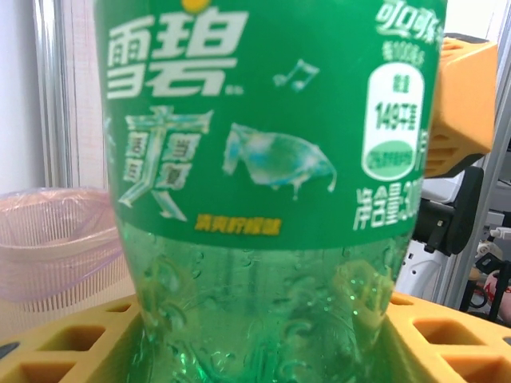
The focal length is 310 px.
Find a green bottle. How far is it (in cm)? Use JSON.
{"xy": [267, 121], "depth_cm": 5.0}
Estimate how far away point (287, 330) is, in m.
0.058
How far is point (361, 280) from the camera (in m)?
0.060
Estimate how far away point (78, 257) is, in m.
0.425
